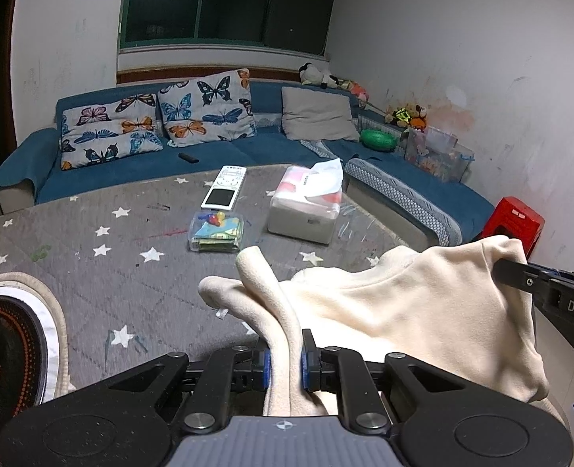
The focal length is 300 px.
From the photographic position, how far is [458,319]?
0.631 feet

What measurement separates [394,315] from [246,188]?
1.198 ft

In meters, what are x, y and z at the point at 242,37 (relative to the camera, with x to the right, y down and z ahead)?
(-0.419, -1.908, 2.384)

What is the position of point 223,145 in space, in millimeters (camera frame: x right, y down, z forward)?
(-376, -528, 1690)

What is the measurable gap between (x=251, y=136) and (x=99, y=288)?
1.78 metres

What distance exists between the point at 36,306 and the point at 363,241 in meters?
0.44

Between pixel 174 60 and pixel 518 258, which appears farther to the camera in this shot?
pixel 174 60

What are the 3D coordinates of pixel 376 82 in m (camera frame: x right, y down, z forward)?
(0.793, -1.378, 2.332)

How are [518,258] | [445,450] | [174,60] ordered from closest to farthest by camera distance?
[445,450] → [518,258] → [174,60]

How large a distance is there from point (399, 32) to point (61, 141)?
2622 mm

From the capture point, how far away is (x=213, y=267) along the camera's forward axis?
330mm

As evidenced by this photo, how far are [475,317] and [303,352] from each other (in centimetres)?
15.5

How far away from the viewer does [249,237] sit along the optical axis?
0.39 m

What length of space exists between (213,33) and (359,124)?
1.60m

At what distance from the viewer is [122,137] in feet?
4.71

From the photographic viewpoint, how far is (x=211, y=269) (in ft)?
1.07

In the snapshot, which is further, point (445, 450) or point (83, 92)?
point (83, 92)

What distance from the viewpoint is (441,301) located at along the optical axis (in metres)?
0.20

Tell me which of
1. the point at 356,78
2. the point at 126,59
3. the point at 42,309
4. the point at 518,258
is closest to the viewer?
the point at 518,258

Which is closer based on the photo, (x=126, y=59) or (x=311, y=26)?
(x=126, y=59)

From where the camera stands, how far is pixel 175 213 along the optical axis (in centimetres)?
41.5

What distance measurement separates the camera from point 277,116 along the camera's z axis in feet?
6.84

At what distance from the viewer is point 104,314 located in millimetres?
248
